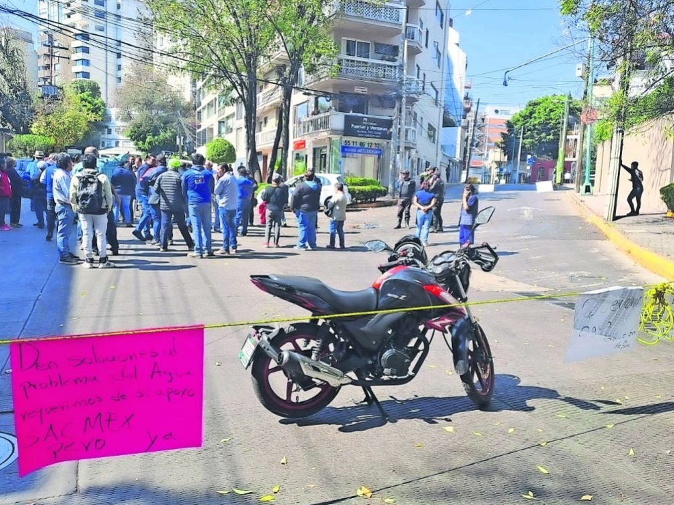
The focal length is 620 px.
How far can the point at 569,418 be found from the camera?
4.39 meters

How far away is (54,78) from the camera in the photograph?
74494 mm

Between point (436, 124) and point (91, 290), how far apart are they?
140ft

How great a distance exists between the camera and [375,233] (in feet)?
56.6

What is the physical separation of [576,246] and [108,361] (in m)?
13.1

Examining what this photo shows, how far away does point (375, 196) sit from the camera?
26.9 metres

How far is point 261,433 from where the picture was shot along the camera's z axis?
400 centimetres

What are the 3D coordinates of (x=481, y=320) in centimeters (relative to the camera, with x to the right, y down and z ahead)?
(172, 80, 725)

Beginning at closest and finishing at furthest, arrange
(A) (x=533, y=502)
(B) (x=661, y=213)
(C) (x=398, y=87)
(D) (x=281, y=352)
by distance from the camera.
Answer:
(A) (x=533, y=502)
(D) (x=281, y=352)
(B) (x=661, y=213)
(C) (x=398, y=87)

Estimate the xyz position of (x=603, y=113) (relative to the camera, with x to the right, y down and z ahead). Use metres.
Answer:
(6.69, -3.49, 15.29)

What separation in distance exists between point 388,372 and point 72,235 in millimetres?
8041

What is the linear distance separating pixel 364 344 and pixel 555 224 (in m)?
15.1

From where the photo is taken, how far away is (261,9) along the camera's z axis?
22.2 meters

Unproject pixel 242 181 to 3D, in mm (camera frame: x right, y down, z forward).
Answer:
(-1969, -1480, 12948)

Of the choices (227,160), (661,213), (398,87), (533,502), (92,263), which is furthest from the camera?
(227,160)

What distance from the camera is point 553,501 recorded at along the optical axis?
324 cm

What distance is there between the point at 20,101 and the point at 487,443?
44597 millimetres

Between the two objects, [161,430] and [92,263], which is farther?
[92,263]

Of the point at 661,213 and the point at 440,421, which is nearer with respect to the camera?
the point at 440,421

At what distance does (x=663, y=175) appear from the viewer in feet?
63.2

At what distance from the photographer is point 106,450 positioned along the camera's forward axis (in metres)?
2.77

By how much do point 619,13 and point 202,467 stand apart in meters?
13.3

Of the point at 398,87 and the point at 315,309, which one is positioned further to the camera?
the point at 398,87
